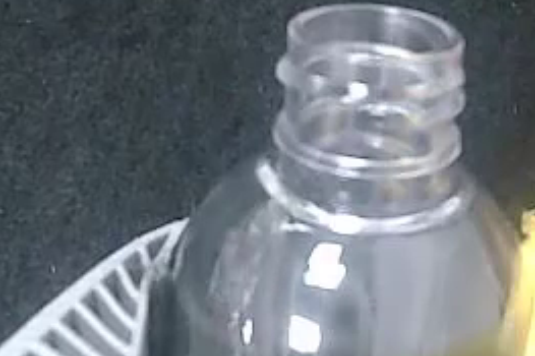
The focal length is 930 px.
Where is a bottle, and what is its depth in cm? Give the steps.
Position in the image: (344, 275)
Edges: (175, 313), (523, 313)
Size in the image = 523 - 175 = 348 px
True size ≈ 4.1 cm
Distance = focal length * true size / size in the image = 930 * 4.1 / 348 = 11.0 cm
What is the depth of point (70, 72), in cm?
19.6
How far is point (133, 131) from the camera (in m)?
0.195
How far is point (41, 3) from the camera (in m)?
0.198
